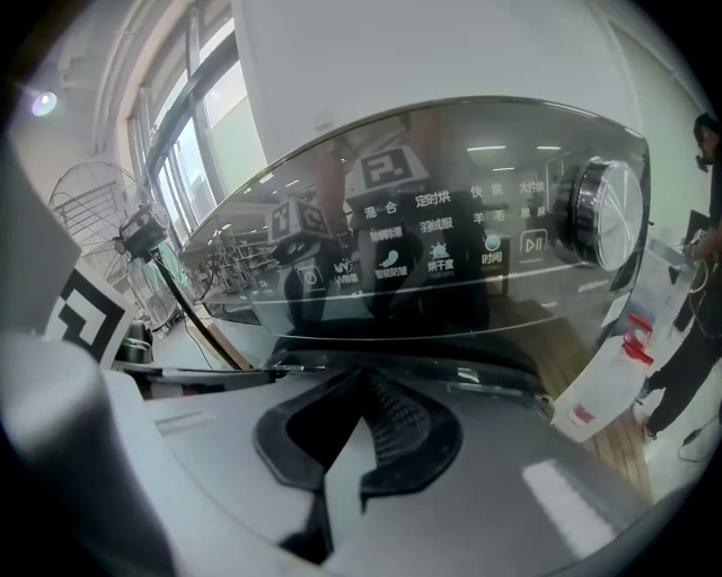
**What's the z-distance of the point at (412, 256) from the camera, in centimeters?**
8.9

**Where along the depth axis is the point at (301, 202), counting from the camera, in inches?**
3.5

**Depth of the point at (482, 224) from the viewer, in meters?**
0.072

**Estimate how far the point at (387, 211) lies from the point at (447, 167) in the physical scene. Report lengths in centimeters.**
3.5

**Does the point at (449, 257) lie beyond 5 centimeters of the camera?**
Yes

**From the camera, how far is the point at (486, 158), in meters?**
0.057

